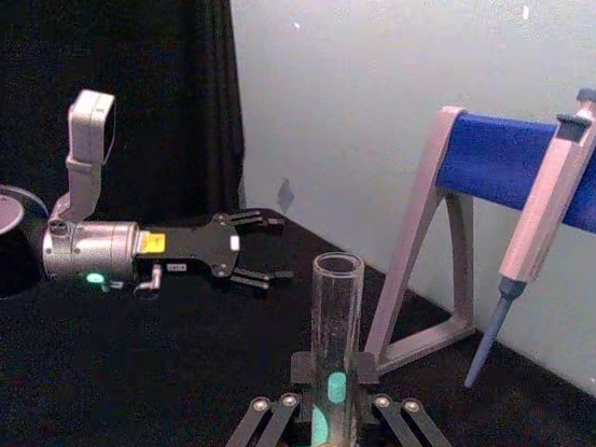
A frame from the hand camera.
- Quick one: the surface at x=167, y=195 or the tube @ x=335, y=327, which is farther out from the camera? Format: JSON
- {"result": "surface at x=167, y=195"}
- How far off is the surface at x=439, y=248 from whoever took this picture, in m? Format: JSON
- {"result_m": 0.570}
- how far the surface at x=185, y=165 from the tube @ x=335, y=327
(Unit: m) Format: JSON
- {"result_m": 0.972}
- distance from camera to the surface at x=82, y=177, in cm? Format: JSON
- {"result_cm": 33.4}
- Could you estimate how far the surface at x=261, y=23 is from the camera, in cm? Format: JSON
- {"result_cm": 86.3}
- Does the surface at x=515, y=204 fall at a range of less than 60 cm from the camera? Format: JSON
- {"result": true}
